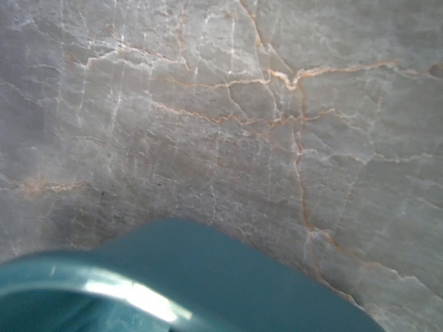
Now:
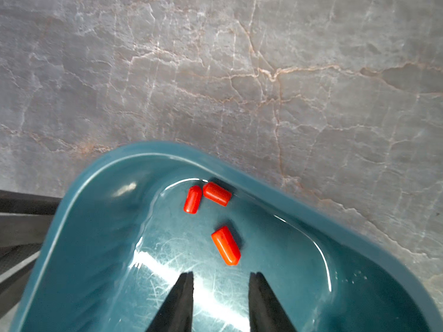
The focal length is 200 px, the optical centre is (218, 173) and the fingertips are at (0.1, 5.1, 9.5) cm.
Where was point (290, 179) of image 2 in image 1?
[318, 232]
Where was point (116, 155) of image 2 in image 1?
[2, 279]
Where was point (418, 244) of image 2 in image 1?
out of view
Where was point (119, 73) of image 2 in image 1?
[72, 82]
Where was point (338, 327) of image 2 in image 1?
out of view
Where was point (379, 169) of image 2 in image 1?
out of view
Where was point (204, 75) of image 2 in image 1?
[190, 82]
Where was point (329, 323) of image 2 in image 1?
out of view
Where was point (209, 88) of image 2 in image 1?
[197, 102]
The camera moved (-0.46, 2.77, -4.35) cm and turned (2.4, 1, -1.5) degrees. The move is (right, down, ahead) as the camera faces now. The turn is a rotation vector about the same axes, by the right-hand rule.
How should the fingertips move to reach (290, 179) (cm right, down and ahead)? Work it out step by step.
Match in image 1: (318, 232)
Lens distortion: small
Corrected for the turn = (318, 232) rotated by (-2.4, -1, 1.5) degrees = (313, 243)
Disparity in y = 243 − 179 = 64 px
Pixels from centre = 243 − 173 = 70 px
Depth = (focal length × move down − pixels from centre × move ahead) ÷ disparity = (200 × 2.77 − 70 × (-4.35)) ÷ 64 = (554 − (-304.5)) ÷ 64 = 858.5 ÷ 64 = 13.4 cm
Right of the camera = (x − centre x) × depth ÷ focal length = (290 − 218) × 13.4 ÷ 200 = 4.8 cm
Down from the camera = (y − centre y) × depth ÷ focal length = (179 − 173) × 13.4 ÷ 200 = 0.4 cm
Offset = (right, down, depth) − fingertips = (4.8, 0.4, 13.4) − (0.1, 5.1, 9.5) = (4.7, -4.7, 3.9) cm
Between the fingers? no
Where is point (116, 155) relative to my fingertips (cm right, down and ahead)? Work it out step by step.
Match in image 1: (2, 279)
Lens distortion: small
Corrected for the turn = (2, 279) rotated by (-2.4, -1, 1.5) degrees = (-14, 286)
Disparity in y = 286 − 155 = 131 px
Pixels from centre = 286 − 173 = 113 px
Depth = (focal length × move down − pixels from centre × move ahead) ÷ disparity = (200 × 2.77 − 113 × (-4.35)) ÷ 131 = (554 − (-491.55)) ÷ 131 = 1045.55 ÷ 131 = 8.0 cm
Right of the camera = (x − centre x) × depth ÷ focal length = (116 − 218) × 8.0 ÷ 200 = -4.1 cm
Down from the camera = (y − centre y) × depth ÷ focal length = (155 − 173) × 8.0 ÷ 200 = -0.7 cm
Offset = (right, down, depth) − fingertips = (-4.1, -0.7, 8.0) − (0.1, 5.1, 9.5) = (-4.2, -5.8, -1.5) cm
Between the fingers? no
